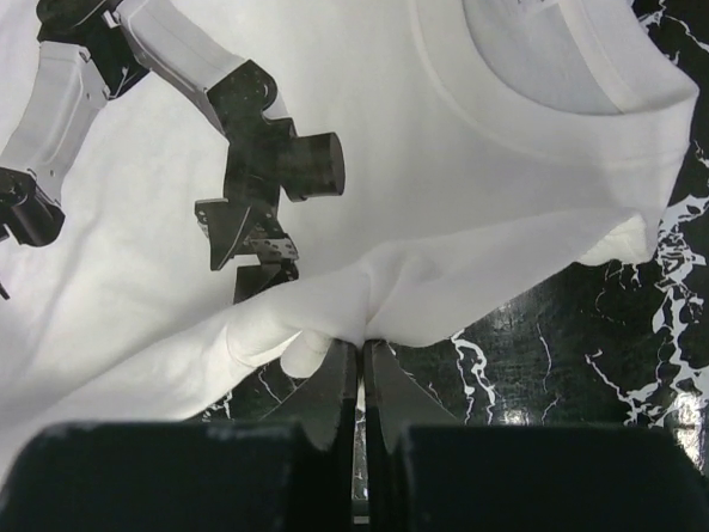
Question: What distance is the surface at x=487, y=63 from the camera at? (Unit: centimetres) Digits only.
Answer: 24.0

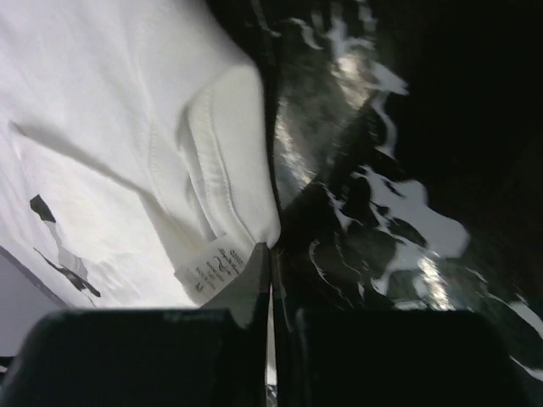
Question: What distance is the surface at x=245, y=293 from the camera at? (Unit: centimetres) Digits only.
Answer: 8.8

